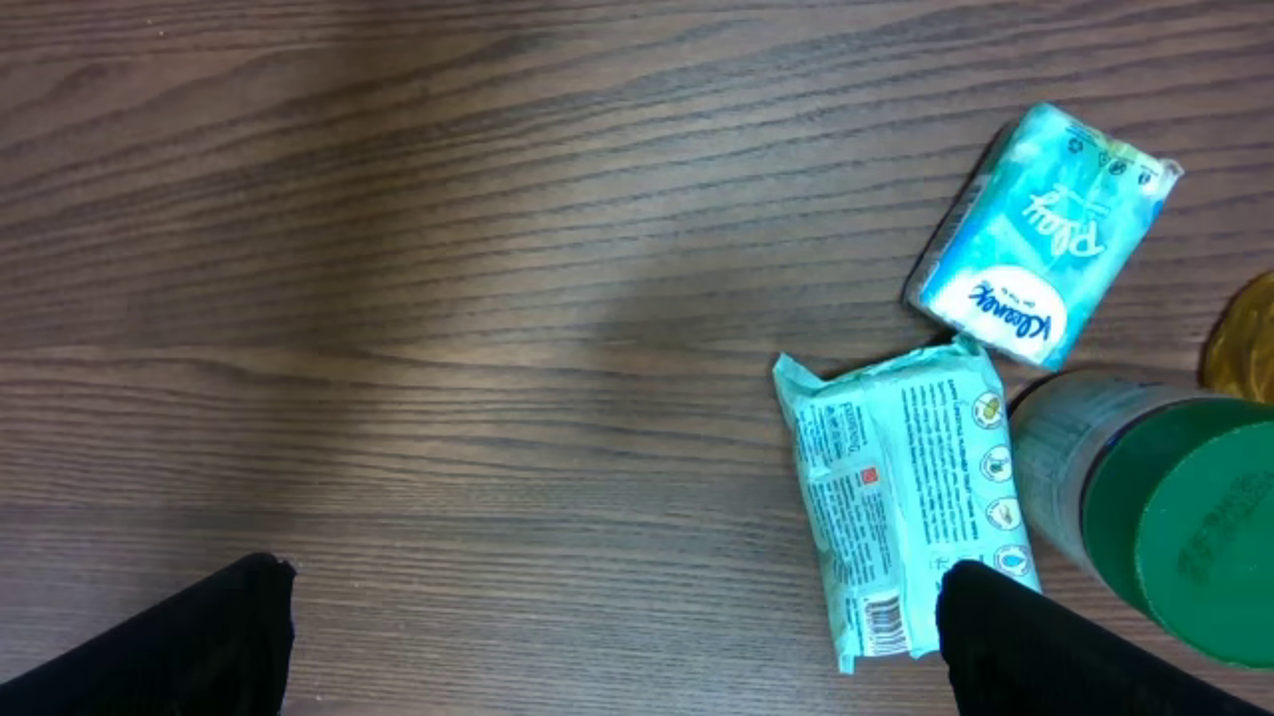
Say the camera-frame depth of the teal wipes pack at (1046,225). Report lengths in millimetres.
approx. 207 millimetres

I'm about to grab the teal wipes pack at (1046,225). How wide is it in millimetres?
approx. 54 millimetres

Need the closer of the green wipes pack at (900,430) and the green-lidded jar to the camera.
the green-lidded jar

